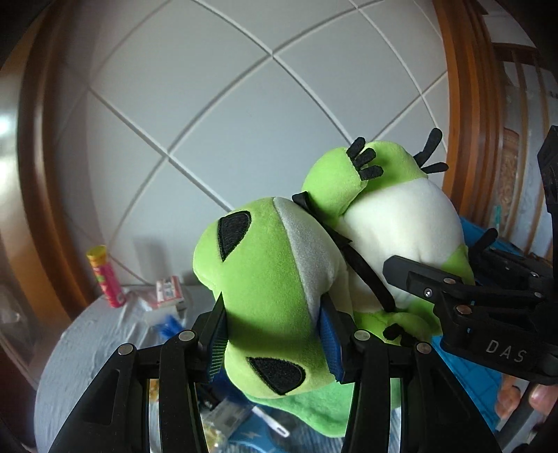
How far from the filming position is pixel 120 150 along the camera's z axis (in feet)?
1.54

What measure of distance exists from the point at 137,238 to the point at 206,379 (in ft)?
2.25

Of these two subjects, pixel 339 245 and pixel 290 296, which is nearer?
pixel 290 296

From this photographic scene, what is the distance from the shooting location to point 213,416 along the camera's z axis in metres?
0.28

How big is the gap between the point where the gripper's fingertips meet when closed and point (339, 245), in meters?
0.05

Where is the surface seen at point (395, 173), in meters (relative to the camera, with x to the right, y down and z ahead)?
(0.081, -0.044, 0.125)

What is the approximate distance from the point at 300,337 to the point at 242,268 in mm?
45

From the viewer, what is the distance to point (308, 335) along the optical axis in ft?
0.31

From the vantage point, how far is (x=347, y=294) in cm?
12.1

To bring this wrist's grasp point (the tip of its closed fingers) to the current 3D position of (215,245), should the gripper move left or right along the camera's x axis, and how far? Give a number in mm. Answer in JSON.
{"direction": "left", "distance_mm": 35}

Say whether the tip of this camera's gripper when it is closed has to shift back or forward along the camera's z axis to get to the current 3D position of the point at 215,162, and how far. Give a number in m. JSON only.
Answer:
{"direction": "forward", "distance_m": 0.425}

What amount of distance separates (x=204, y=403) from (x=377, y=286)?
0.40m

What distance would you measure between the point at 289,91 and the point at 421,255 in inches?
22.80

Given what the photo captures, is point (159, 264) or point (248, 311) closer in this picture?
point (248, 311)

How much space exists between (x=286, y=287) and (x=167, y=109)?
1.969ft

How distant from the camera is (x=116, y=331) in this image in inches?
17.87

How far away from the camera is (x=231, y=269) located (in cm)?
11.0

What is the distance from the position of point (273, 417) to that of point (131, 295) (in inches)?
23.05

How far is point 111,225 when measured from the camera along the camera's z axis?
22.03 inches

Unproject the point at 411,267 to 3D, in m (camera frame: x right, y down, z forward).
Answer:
(0.076, 0.017, 0.102)

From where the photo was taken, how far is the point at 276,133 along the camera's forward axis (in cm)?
55.3

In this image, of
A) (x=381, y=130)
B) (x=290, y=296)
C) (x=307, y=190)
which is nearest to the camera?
(x=290, y=296)

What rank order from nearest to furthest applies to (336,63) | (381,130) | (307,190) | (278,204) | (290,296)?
(290,296) → (278,204) → (307,190) → (336,63) → (381,130)

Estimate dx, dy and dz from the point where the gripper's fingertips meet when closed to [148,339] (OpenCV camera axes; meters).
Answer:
(-0.338, 0.235, 0.326)

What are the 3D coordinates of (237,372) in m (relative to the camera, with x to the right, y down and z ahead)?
(-0.020, 0.072, 0.098)

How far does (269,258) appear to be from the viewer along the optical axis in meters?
0.10

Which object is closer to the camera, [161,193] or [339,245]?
[339,245]
